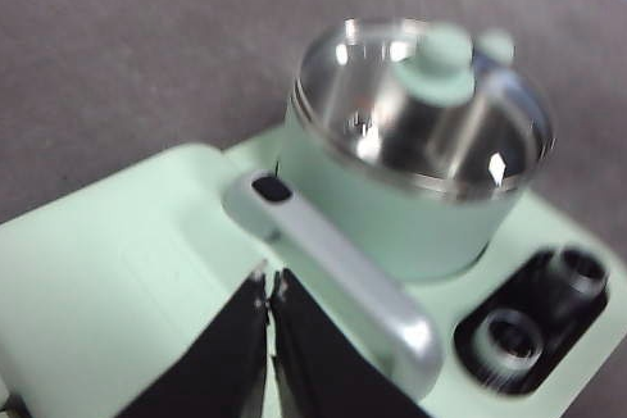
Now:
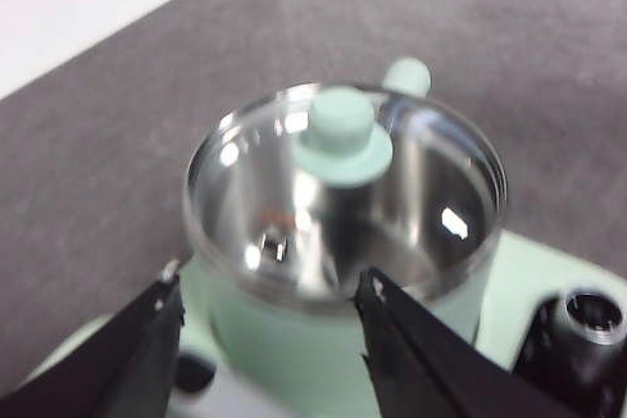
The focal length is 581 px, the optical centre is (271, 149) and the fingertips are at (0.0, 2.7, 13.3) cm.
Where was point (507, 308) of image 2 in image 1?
[512, 244]
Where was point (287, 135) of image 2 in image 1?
[389, 56]
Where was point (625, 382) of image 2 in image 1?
[586, 324]
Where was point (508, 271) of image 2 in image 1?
[523, 220]
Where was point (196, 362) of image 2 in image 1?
[279, 182]
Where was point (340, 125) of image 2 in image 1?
[444, 52]
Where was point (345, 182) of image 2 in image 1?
[428, 98]
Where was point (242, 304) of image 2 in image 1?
[322, 158]
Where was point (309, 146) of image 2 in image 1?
[409, 64]
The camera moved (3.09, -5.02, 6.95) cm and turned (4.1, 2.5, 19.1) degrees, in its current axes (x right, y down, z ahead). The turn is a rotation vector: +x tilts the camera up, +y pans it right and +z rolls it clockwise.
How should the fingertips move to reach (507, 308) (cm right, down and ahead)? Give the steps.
Same point in image 1: (512, 244)
Lens distortion: small
Corrected for the turn = (512, 244) rotated by (-4.1, -2.5, -19.1) degrees = (510, 205)
Parallax in y = 205 − 308 = -103 px
Pixels from centre = 205 − 149 = 56 px
Depth = (focal length × move down − pixels from centre × move ahead) / parallax = (581 × (-5.02) − 56 × 6.95) / (-103) = (-2916.62 − 389.2) / (-103) = -3305.82 / (-103) = 32.1 cm
Right of the camera ≈ 12.9 cm
Down from the camera ≈ 8.7 cm
Offset = (right, down, depth) − fingertips = (12.9, 8.7, 32.1) − (0.0, 2.7, 13.3) = (12.9, 6.0, 18.8) cm
Between the fingers? no
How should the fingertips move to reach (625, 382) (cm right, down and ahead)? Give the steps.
Same point in image 1: (586, 324)
Lens distortion: small
Corrected for the turn = (586, 324) rotated by (-4.1, -2.5, -19.1) degrees = (605, 256)
Parallax in y = 256 − 382 = -126 px
Pixels from centre = 256 − 149 = 107 px
Depth = (focal length × move down − pixels from centre × move ahead) / parallax = (581 × (-5.02) − 107 × 6.95) / (-126) = (-2916.62 − 743.65) / (-126) = -3660.27 / (-126) = 29.0 cm
Right of the camera = (x − centre x) × depth / focal length = (625 − 271) × 29.0 / 581 = 17.7 cm
Down from the camera = (y − centre y) × depth / focal length = (382 − 149) × 29.0 / 581 = 11.6 cm
Offset = (right, down, depth) − fingertips = (17.7, 11.6, 29.0) − (0.0, 2.7, 13.3) = (17.7, 8.9, 15.7) cm
Between the fingers? no
